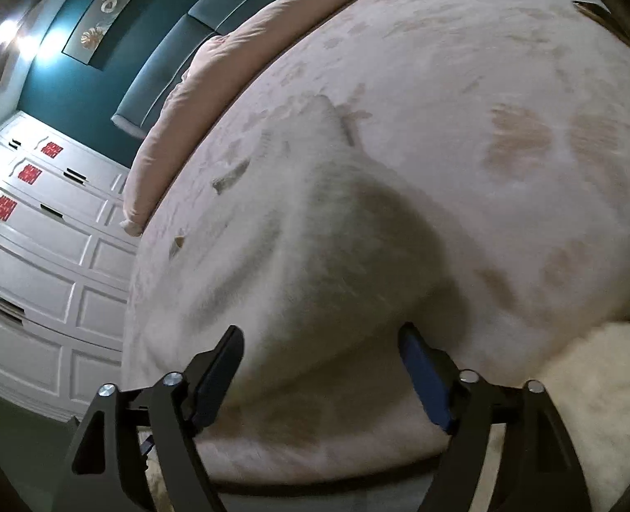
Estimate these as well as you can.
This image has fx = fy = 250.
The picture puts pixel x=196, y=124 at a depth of 28 inches.
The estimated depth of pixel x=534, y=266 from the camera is 3 inches.
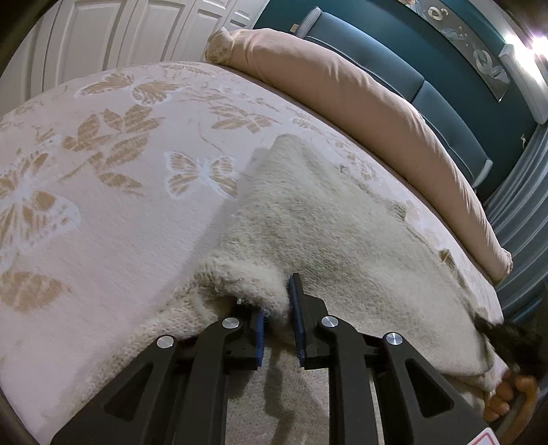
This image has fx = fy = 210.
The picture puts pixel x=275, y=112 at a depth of 13 inches.
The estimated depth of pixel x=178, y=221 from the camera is 5 inches.
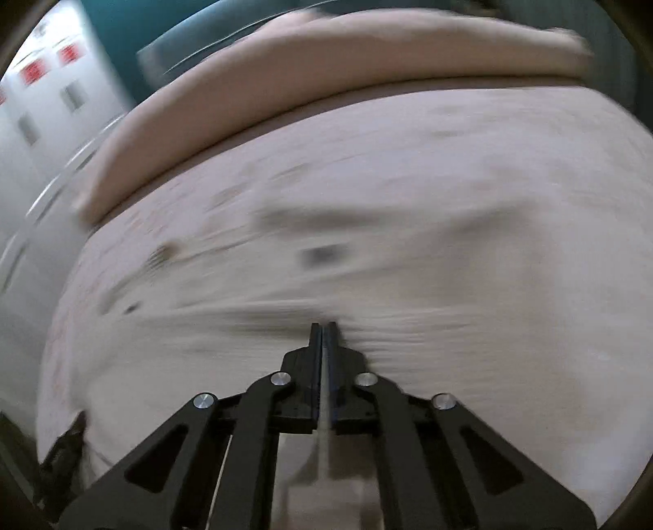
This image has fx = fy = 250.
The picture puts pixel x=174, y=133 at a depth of 16 inches.
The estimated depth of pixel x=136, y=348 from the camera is 7 inches.
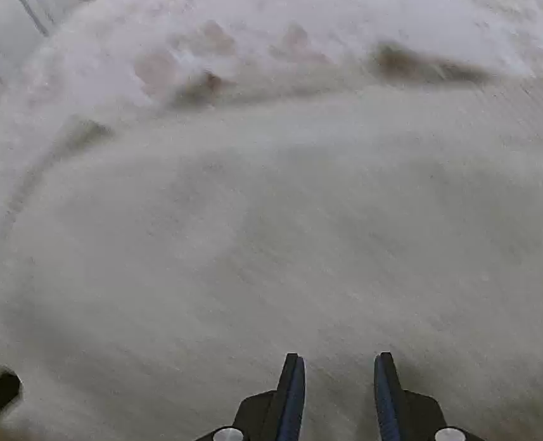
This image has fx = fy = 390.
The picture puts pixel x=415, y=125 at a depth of 8 inches.
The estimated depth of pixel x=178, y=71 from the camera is 13 inches.
